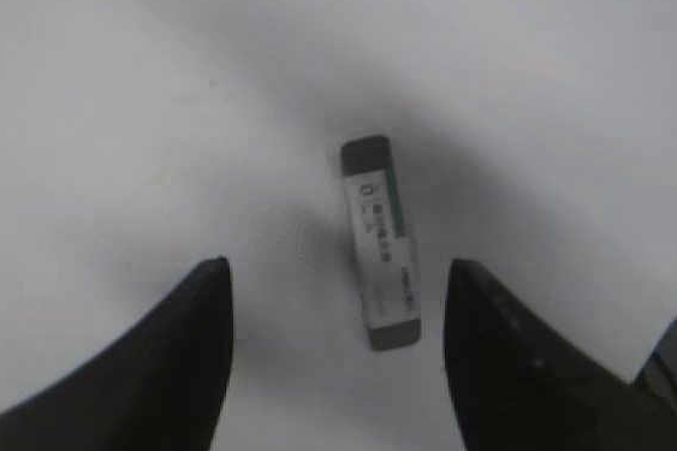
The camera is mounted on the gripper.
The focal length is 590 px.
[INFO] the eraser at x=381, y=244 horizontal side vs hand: right
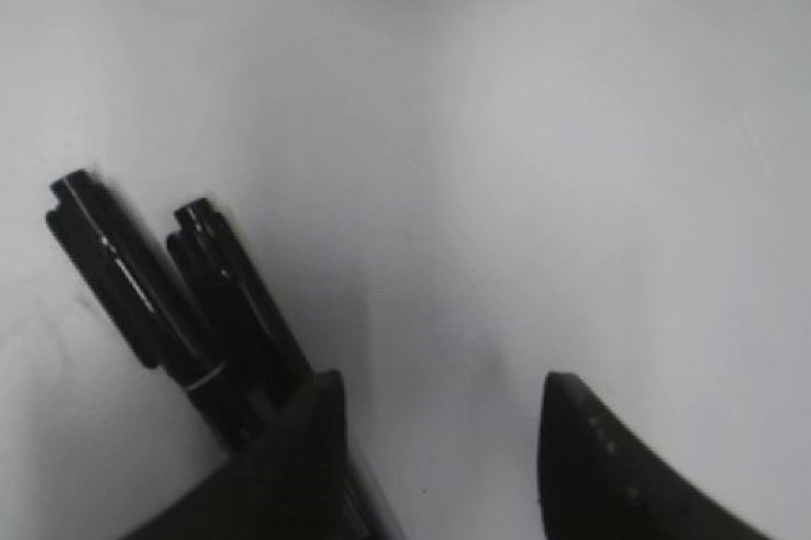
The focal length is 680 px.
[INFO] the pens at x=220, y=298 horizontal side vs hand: left
